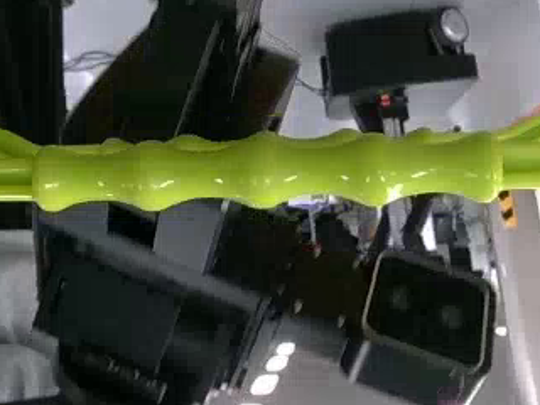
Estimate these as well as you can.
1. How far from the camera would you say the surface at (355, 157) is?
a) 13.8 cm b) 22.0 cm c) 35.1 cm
a
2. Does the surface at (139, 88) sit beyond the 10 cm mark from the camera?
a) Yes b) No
a
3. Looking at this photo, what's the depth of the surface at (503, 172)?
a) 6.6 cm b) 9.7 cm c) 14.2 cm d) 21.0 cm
c
